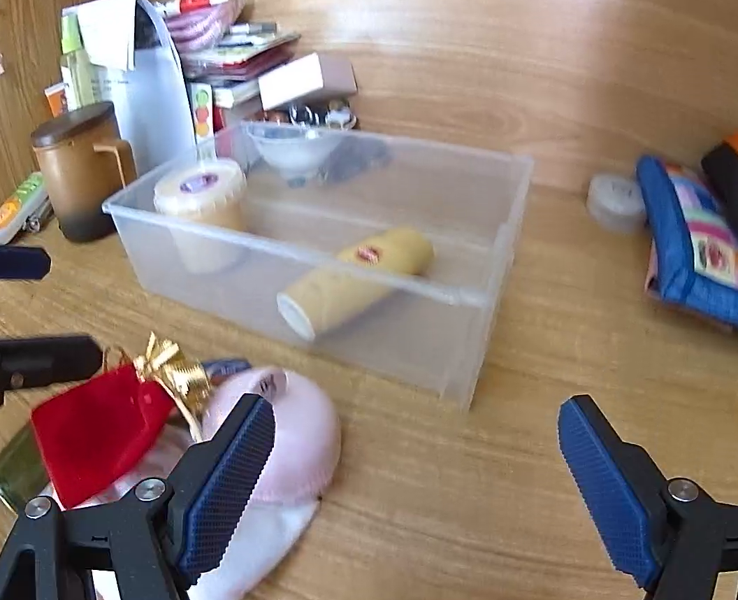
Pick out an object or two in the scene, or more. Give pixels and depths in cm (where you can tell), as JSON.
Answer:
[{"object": "clear plastic bin", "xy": [491, 274]}, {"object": "blue pencil case", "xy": [708, 253], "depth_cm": 22.2}, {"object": "round lidded tub", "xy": [201, 190], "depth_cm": 27.7}, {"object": "yellow tube", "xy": [358, 274], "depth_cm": 19.1}, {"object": "brown lidded mug", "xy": [82, 169], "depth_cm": 30.9}]

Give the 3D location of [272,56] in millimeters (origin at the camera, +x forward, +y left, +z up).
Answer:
(385, 105, 247)

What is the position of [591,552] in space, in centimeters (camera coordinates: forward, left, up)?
(15.3, -9.8, -11.7)

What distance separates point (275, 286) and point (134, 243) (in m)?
0.12

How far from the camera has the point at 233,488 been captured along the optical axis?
84mm

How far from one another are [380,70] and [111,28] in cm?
28.0

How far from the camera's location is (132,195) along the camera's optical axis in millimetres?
270

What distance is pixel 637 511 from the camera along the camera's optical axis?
6.0 centimetres

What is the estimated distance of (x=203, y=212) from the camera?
0.881ft

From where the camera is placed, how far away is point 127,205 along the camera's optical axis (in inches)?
10.51

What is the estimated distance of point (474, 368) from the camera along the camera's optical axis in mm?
198

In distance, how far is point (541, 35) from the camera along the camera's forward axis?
322 mm

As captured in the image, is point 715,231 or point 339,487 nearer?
point 339,487

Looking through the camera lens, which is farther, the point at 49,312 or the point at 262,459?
the point at 49,312

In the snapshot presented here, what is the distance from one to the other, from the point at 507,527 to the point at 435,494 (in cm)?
3.8

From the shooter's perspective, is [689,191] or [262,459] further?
[689,191]

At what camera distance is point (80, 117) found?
30.2 centimetres

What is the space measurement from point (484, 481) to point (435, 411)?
0.155 feet
